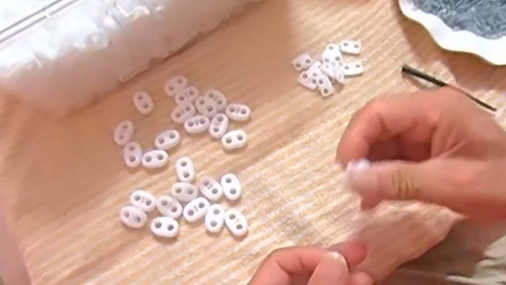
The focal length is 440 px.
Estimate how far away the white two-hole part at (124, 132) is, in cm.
38.2
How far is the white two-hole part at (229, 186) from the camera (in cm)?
36.2
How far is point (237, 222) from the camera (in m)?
0.351
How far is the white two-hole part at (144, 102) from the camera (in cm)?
39.3
